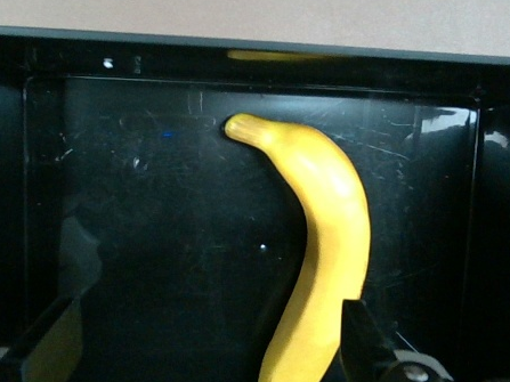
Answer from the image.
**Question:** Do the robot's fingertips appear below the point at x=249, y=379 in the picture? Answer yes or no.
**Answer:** No.

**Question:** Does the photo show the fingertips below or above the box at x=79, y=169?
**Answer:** The fingertips appear below the box at x=79, y=169 in the photo.

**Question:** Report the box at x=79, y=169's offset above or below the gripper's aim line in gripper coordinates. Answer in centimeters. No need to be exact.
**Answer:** Move 4 cm up.

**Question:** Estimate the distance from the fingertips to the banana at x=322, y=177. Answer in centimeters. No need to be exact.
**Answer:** I'd put it at 12 cm.

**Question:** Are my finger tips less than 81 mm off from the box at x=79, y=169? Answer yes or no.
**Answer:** No.

